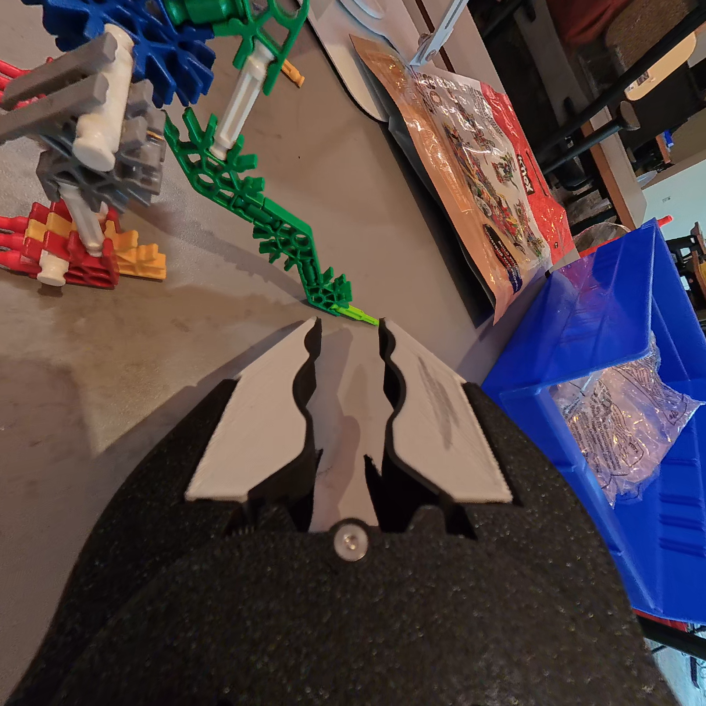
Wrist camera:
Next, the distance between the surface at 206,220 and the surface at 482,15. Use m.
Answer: 1.820 m
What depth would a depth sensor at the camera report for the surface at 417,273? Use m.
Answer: Roughly 0.223 m from the viewpoint.
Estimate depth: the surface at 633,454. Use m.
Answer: About 0.252 m.
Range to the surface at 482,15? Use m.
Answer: I'd estimate 1.223 m.
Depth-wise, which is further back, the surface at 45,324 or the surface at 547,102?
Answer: The surface at 547,102 is deeper.
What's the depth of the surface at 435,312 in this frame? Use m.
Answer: I'd estimate 0.227 m.
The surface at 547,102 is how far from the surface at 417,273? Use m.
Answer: ~1.271 m
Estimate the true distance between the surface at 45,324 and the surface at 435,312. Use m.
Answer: Roughly 0.211 m.
